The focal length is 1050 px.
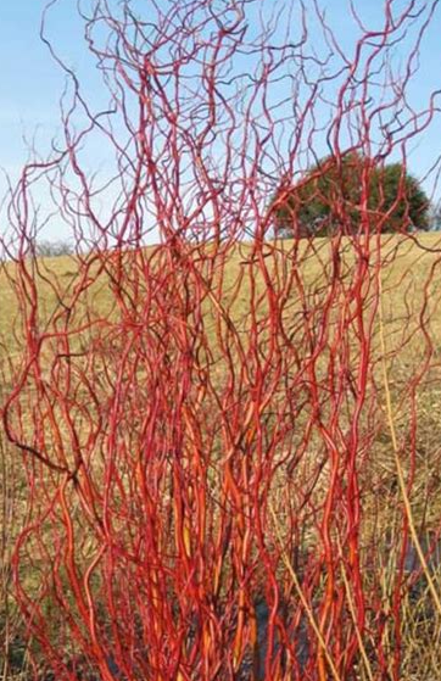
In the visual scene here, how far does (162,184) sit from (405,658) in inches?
86.2

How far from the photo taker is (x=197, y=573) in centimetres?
212

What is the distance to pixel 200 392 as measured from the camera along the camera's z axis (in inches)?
99.6

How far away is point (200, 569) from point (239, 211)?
0.75 m

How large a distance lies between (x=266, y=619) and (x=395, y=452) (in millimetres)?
3063

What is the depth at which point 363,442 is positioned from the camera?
2.62 metres

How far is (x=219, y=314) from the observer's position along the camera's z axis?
209cm

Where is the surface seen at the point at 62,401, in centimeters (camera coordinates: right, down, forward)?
(-30, 12, 202)

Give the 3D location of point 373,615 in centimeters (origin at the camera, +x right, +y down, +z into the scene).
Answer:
(51, 92, 351)

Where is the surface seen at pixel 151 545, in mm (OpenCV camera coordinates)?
(-131, 388, 1990)

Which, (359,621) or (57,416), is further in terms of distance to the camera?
(57,416)

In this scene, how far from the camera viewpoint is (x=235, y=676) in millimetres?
2272

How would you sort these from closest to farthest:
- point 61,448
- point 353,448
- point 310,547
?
1. point 353,448
2. point 61,448
3. point 310,547

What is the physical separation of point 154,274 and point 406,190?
620mm

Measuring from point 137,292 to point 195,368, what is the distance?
0.77 ft

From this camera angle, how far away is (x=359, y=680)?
3698 mm

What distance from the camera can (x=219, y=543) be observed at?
2.19 m

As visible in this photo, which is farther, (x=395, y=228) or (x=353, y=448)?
(x=395, y=228)

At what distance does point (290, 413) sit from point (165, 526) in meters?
0.92

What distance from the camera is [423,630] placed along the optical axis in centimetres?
407

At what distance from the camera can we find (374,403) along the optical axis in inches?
103

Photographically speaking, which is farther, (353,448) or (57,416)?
(57,416)

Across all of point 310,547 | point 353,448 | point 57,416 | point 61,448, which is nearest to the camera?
point 353,448
